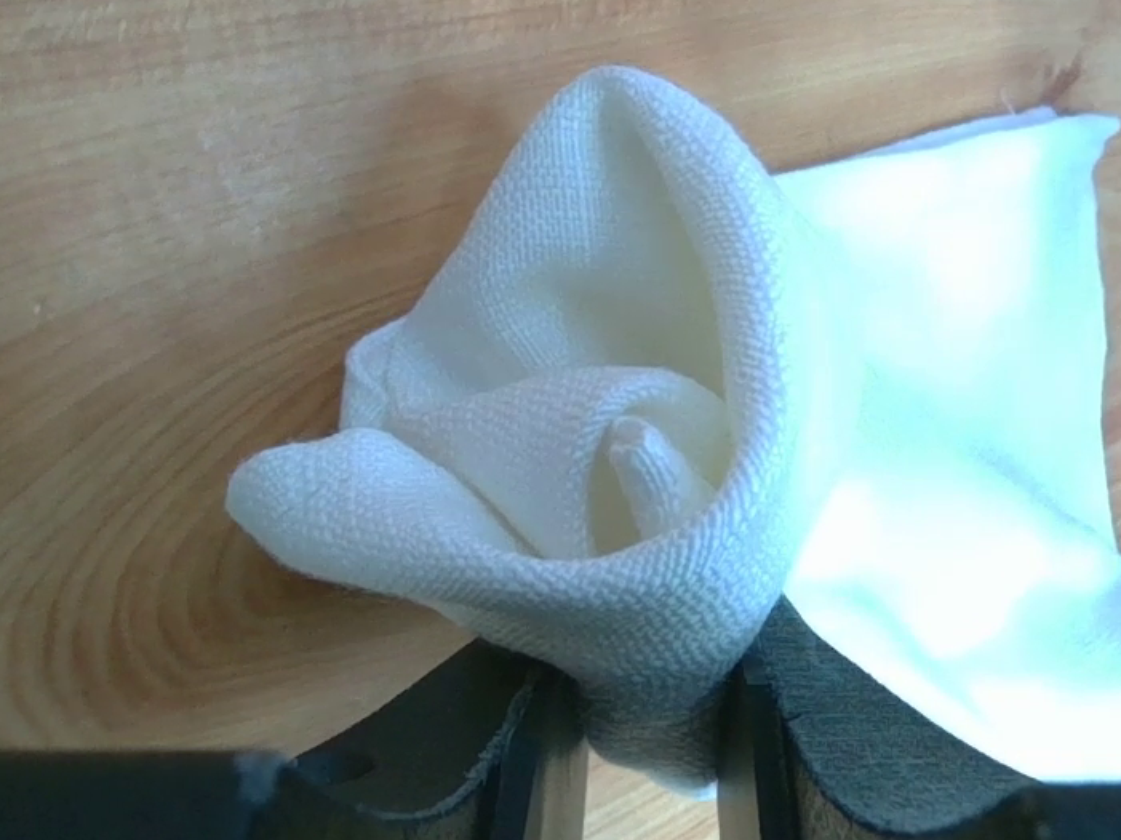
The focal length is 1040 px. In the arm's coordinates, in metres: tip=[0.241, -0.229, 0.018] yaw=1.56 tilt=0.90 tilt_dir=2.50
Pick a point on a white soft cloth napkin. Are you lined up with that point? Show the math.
White soft cloth napkin: at (728, 392)
Going straight down, the gripper lands at: (603, 549)
Gap right in the image ~ -0.014 m, ignoring height (the point only appears right of the landing spot because of the viewpoint)
Gap up in the image ~ 0.031 m
Image right, in the arm's axes = (cos(yaw), sin(yaw)) = (cos(1.56), sin(1.56)) = (0.011, 1.000)
Image up, in the arm's axes = (-sin(yaw), cos(yaw)) = (-1.000, 0.011)
Move = gap right * image right + gap up * image up = -0.014 * (0.011, 1.000) + 0.031 * (-1.000, 0.011) = (-0.031, -0.014) m
Target = tip + move = (0.241, -0.229) + (-0.031, -0.014) = (0.210, -0.243) m
Distance to move = sqrt((-0.031)**2 + (-0.014)**2) = 0.034 m
Lined up (within 0.02 m)? 0.034 >= 0.02, so no
